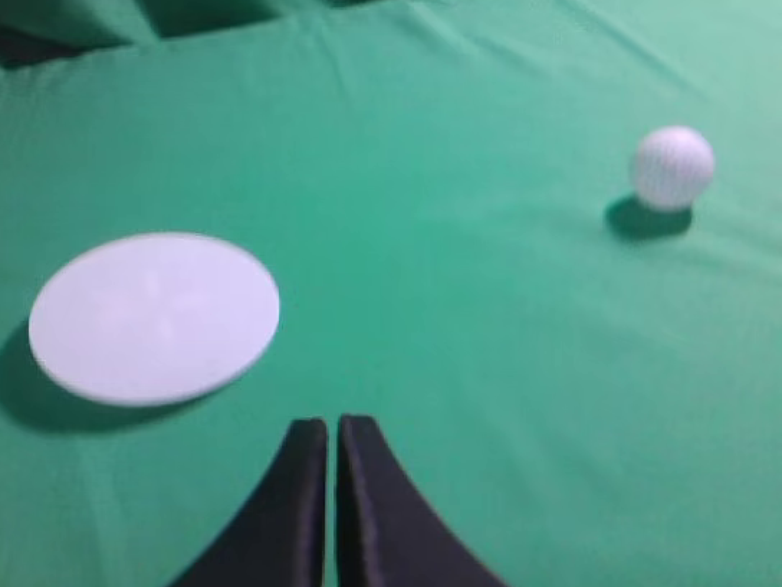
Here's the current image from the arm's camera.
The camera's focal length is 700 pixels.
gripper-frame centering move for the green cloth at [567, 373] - right 9.8 cm, down 6.8 cm
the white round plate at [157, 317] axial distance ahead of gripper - 21.3 cm
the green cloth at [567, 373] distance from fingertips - 20.1 cm
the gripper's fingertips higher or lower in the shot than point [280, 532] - higher
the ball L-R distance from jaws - right 16.7 cm
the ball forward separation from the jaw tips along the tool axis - 24.4 cm
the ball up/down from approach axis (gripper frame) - up 0.6 cm
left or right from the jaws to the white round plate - left
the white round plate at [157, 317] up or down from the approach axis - down
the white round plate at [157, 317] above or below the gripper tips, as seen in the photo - above
